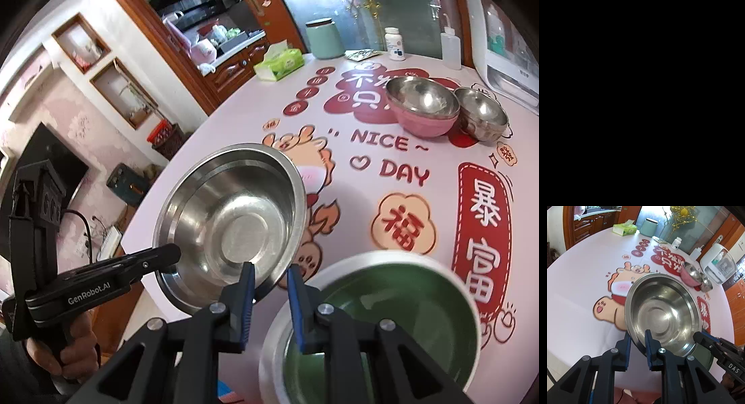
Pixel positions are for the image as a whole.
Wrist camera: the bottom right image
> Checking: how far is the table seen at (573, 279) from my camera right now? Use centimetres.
21.7 centimetres
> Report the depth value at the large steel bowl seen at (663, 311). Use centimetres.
18.9 centimetres
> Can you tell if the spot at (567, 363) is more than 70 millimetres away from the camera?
yes
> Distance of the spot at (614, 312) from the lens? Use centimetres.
22.3 centimetres
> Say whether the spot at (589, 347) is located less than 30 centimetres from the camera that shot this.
yes
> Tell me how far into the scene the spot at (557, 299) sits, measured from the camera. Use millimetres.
173 millimetres
